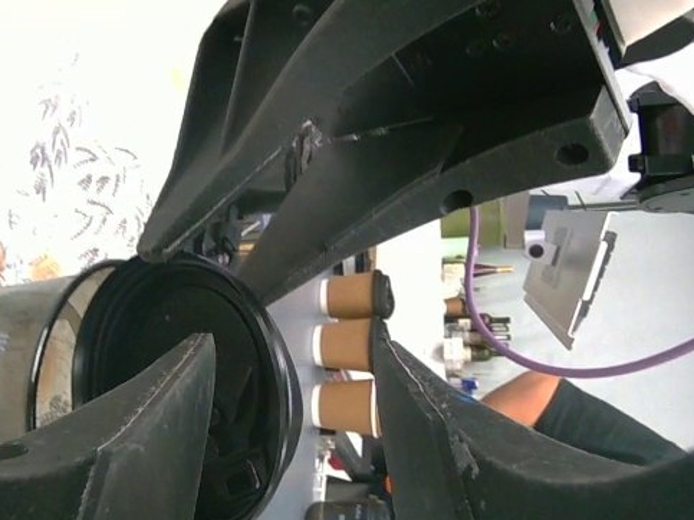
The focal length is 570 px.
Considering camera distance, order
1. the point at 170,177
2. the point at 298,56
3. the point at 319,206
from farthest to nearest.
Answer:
1. the point at 319,206
2. the point at 170,177
3. the point at 298,56

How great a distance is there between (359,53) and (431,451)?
92 millimetres

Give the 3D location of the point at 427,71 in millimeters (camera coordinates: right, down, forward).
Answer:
(22, -53, 164)

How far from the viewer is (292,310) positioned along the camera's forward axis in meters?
0.74

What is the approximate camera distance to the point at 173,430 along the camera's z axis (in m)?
0.10

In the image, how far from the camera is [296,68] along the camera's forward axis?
13.4 centimetres

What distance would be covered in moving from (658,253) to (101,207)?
3220 millimetres

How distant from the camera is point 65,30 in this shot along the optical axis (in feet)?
0.99

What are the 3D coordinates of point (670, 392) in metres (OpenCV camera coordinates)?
(1.587, 0.657, 2.874)

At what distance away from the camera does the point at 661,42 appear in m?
0.23

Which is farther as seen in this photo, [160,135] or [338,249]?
[160,135]

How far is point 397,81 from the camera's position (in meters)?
0.17

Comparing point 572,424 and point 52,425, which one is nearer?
point 52,425

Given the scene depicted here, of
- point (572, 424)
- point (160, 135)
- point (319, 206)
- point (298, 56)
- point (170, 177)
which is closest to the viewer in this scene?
point (298, 56)

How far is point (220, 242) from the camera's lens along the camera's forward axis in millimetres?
490

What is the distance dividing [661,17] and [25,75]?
0.877ft

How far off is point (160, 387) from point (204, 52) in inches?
4.45

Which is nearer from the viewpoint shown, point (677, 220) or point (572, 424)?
point (572, 424)

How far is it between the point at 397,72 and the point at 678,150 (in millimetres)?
356

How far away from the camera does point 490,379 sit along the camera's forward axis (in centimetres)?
253.7

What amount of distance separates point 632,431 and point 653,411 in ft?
6.45

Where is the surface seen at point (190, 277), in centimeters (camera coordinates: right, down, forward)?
(-5.0, 0.6, 17.7)

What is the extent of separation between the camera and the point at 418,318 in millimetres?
2551
